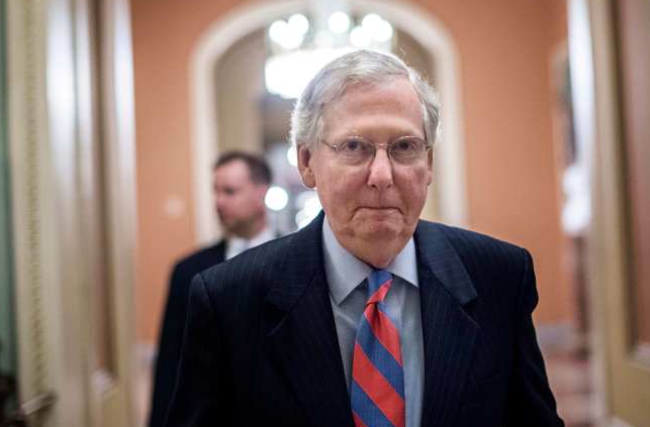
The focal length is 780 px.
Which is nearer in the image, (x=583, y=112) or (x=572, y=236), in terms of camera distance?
(x=583, y=112)

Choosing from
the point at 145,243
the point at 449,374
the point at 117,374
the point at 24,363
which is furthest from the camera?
the point at 145,243

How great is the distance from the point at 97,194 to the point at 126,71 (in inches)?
32.2

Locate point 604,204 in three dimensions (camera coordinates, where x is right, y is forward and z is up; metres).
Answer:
(1.52, 4.24, 0.05)

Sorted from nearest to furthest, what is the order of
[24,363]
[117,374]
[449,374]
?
[449,374], [24,363], [117,374]

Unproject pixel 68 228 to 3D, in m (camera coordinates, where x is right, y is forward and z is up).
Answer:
(-1.03, 3.09, -0.06)

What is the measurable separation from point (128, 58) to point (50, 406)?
2.20 meters

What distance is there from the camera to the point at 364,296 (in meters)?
1.49

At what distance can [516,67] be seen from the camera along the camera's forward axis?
8887mm

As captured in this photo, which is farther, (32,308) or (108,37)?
(108,37)

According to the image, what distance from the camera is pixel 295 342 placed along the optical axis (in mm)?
1409

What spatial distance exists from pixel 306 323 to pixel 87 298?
7.12 ft

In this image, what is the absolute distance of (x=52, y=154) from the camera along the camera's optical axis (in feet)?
9.47

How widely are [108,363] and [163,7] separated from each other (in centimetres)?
580

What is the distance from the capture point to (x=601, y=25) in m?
4.25

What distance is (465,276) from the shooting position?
1498 millimetres

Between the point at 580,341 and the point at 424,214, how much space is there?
3051 millimetres

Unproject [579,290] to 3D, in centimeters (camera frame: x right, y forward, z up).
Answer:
(290, 888, -88)

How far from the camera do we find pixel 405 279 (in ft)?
4.88

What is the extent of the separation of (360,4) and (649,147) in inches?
220

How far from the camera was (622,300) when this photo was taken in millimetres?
4170

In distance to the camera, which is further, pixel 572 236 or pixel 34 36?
pixel 572 236

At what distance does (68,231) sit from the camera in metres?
3.09
